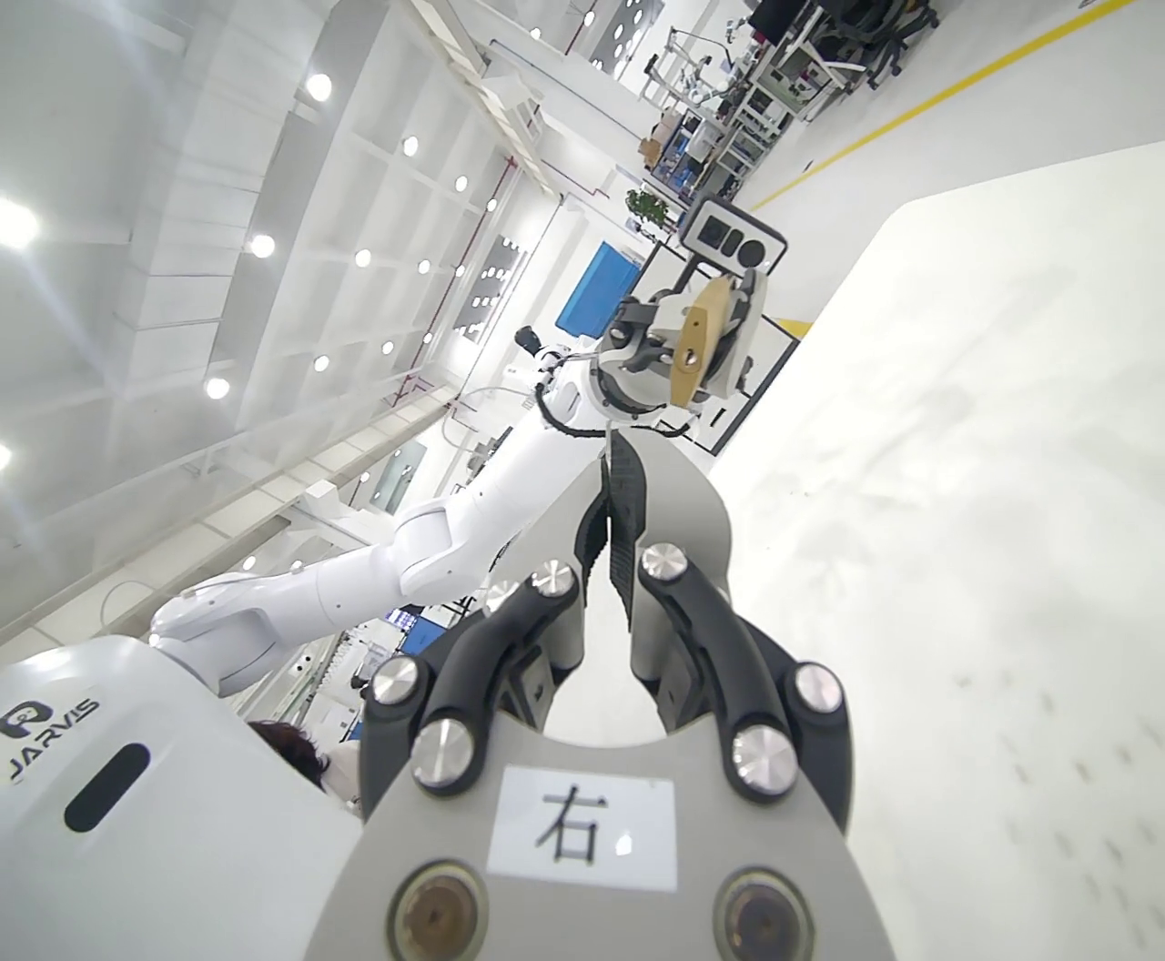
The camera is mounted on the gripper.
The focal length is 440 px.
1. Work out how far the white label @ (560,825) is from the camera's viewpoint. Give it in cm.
5.2cm
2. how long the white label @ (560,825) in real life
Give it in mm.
22mm
